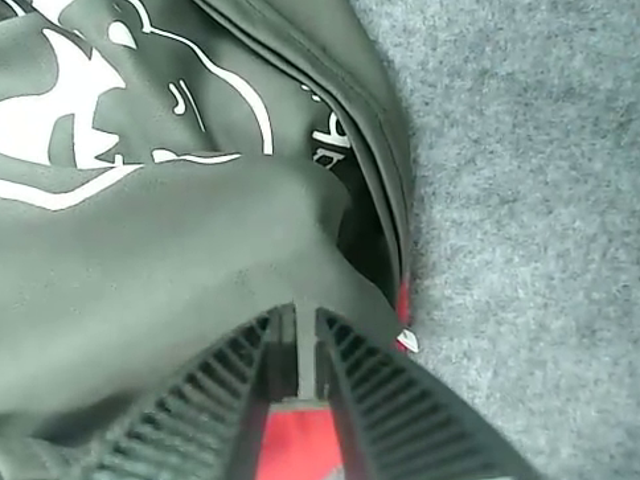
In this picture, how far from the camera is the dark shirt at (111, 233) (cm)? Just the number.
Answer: 17.6
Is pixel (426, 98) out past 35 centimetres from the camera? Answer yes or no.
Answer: No
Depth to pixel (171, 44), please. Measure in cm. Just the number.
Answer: 21.3
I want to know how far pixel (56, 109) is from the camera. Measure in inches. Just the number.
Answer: 7.7
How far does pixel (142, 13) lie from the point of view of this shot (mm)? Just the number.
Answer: 215
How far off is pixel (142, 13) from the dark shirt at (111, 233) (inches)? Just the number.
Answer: 3.5
